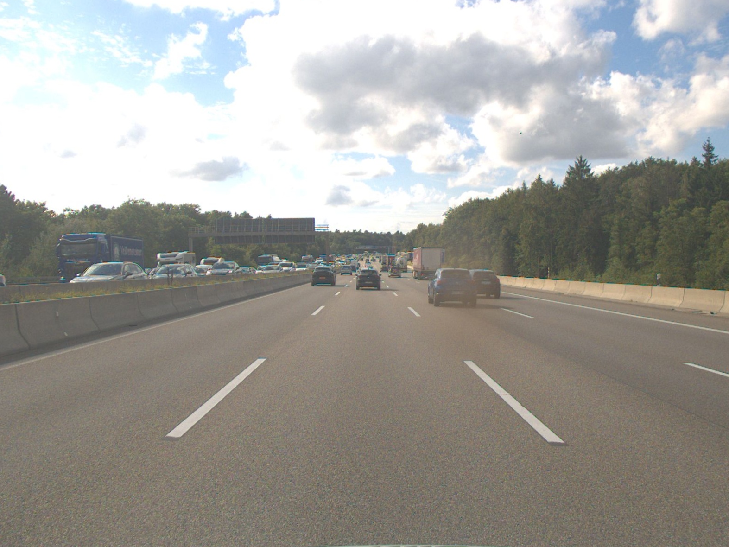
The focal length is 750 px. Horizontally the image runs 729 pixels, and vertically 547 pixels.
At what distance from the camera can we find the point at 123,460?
605cm

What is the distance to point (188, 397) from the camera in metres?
8.91

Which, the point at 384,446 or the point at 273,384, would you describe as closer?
the point at 384,446

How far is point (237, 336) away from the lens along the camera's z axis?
1680 centimetres

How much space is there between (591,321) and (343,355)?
11.5m

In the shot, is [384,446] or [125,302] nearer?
[384,446]

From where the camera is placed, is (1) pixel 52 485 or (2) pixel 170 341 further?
(2) pixel 170 341

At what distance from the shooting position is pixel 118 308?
18832 mm

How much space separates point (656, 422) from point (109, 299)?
14.1 meters

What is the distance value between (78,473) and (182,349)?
859cm

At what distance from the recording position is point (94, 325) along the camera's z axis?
1694 centimetres

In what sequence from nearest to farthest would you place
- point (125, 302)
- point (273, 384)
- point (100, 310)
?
1. point (273, 384)
2. point (100, 310)
3. point (125, 302)

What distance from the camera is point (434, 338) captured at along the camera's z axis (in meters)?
16.7

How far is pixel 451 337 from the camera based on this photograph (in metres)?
16.8

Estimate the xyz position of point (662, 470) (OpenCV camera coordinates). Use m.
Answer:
(2.32, 1.47, 5.79)

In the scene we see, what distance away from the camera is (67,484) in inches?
212

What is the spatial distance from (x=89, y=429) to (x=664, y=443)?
5.32 meters

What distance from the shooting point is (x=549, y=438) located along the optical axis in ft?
22.3

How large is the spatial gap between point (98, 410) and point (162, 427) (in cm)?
124

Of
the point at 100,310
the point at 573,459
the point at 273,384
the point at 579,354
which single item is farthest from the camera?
the point at 100,310

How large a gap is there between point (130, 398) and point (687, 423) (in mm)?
6087

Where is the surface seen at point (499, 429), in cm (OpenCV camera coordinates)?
(130, 143, 719)

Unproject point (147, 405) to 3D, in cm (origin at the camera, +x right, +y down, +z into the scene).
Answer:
(-243, 141, 844)
